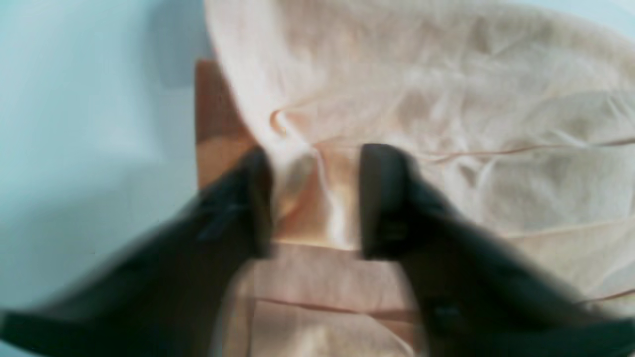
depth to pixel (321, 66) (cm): 12.8
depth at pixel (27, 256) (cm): 13.3
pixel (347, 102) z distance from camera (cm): 12.8
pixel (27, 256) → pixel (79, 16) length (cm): 12.5
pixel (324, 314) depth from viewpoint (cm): 13.0
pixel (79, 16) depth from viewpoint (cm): 13.4
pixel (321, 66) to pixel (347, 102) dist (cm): 2.1
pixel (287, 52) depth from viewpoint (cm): 12.6
